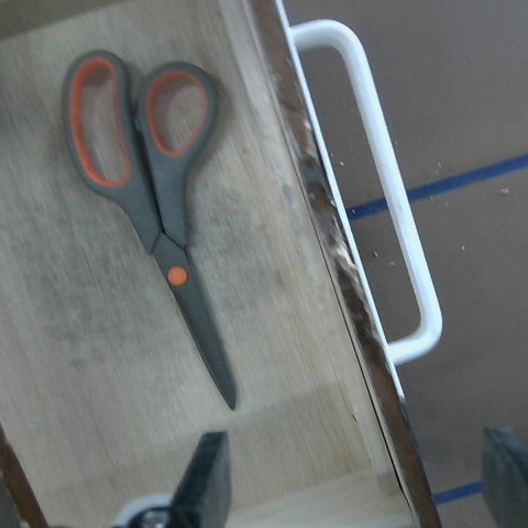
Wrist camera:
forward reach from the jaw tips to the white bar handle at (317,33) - 82 millimetres
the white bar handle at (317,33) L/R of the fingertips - left
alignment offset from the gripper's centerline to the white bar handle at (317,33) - left 12 millimetres, up 153 millimetres
